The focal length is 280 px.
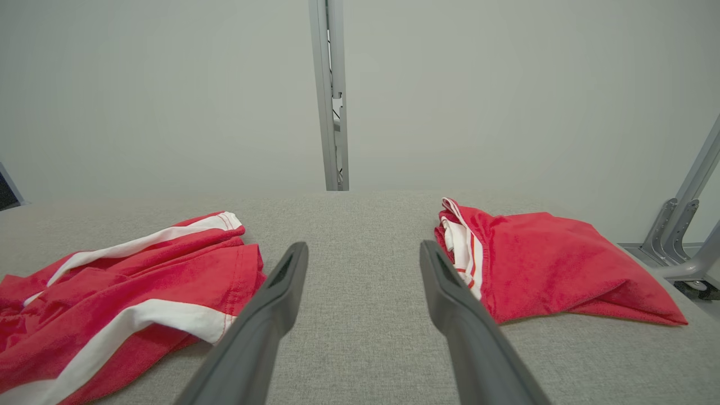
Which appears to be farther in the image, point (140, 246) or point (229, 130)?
point (229, 130)

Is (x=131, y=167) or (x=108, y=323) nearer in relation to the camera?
(x=108, y=323)

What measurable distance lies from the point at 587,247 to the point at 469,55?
1.854ft

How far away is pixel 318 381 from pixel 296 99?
0.68 meters

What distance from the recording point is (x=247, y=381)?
0.06 metres

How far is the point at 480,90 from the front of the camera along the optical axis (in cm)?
68.5

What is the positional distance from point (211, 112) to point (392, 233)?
64.3cm

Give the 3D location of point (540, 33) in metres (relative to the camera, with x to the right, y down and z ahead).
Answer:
(0.414, -0.440, 0.620)

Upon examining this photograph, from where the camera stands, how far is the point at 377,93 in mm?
699

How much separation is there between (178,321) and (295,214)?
0.24 meters

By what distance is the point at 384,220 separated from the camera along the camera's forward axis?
0.39m

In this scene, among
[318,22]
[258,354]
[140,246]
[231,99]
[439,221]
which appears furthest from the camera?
[231,99]

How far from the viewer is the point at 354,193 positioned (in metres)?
0.49

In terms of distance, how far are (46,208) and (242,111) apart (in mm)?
443

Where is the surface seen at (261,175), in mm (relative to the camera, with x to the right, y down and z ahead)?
(-284, -143, 802)

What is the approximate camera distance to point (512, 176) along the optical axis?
79.0 centimetres

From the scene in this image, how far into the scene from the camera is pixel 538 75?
26.06 inches

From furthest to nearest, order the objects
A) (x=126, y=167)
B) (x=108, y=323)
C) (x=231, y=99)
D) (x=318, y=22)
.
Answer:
(x=126, y=167), (x=231, y=99), (x=318, y=22), (x=108, y=323)

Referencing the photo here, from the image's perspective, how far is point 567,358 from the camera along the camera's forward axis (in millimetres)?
209

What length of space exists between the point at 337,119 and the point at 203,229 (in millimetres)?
520

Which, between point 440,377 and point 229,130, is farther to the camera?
point 229,130

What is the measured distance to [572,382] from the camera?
0.19m

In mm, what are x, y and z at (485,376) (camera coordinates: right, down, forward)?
(27, 33, 60)
